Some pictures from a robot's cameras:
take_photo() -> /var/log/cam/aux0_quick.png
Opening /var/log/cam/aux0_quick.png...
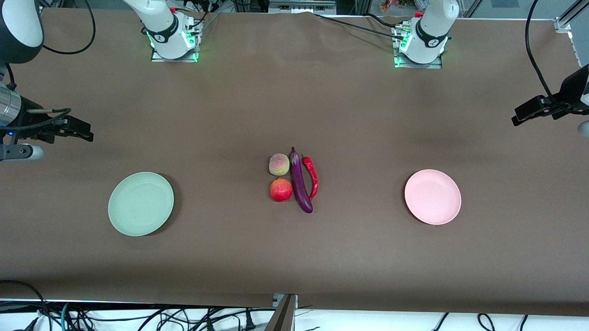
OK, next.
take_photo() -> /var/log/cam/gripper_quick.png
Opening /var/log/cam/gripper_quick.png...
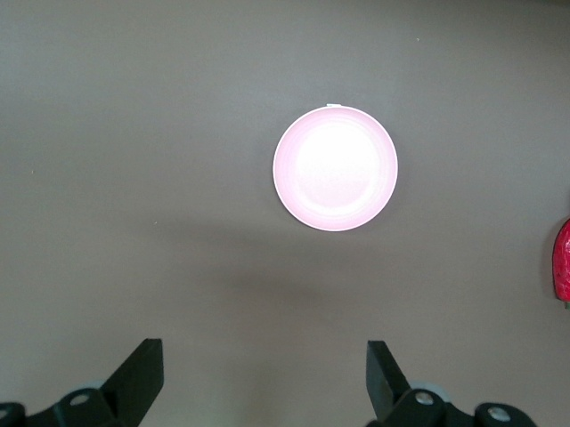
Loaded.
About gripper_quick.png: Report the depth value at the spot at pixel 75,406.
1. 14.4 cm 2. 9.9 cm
2

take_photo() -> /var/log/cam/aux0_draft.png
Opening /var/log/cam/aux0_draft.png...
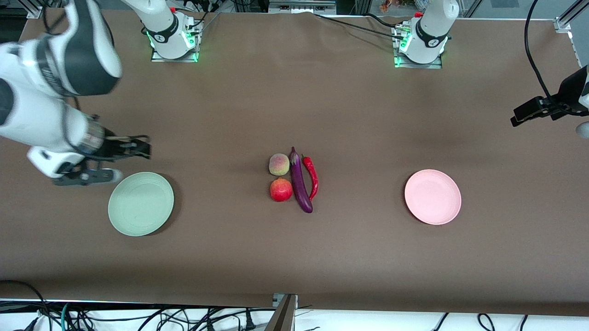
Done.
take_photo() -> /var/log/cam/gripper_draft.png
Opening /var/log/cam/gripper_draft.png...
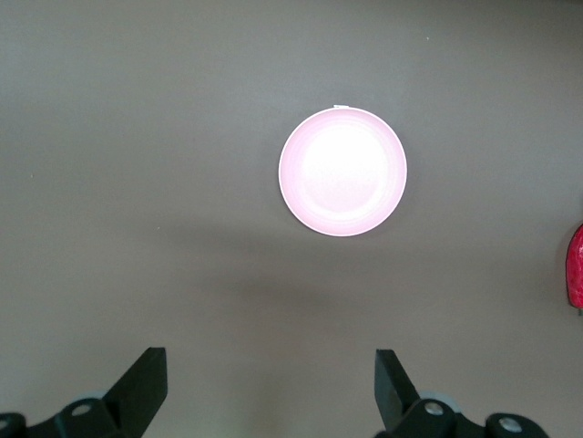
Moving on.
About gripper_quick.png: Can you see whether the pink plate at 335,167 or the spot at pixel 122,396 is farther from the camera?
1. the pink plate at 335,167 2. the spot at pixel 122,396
1

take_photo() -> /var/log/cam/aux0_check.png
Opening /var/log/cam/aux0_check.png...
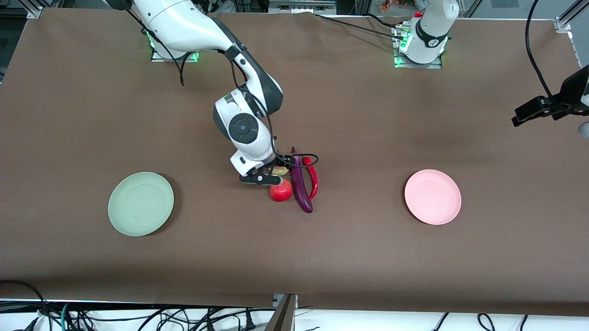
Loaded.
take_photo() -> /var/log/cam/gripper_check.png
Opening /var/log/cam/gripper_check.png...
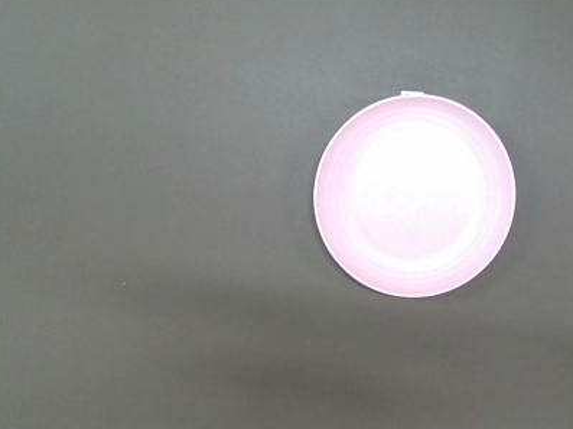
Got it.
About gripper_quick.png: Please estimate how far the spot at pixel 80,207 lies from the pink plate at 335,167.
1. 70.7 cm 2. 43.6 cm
2

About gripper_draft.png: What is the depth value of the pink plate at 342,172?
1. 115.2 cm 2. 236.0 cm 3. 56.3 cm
3

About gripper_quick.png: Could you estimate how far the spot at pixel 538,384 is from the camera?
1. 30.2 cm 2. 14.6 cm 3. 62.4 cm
3

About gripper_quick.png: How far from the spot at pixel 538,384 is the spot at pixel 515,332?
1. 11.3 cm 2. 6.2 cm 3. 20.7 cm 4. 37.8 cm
1

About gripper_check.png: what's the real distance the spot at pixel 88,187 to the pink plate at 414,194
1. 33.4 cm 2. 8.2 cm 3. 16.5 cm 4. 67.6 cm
1

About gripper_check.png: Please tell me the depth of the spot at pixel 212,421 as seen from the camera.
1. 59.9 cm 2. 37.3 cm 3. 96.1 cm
1

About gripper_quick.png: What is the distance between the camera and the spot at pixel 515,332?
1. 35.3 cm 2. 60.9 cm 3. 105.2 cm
2

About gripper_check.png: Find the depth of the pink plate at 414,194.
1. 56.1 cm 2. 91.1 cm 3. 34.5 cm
1

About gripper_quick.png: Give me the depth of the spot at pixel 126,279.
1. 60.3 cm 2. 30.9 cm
1

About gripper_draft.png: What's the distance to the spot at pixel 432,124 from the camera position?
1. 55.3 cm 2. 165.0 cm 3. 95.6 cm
1

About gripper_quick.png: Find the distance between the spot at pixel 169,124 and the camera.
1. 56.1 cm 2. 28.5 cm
1

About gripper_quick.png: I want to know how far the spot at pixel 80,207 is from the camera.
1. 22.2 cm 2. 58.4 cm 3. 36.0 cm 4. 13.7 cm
2

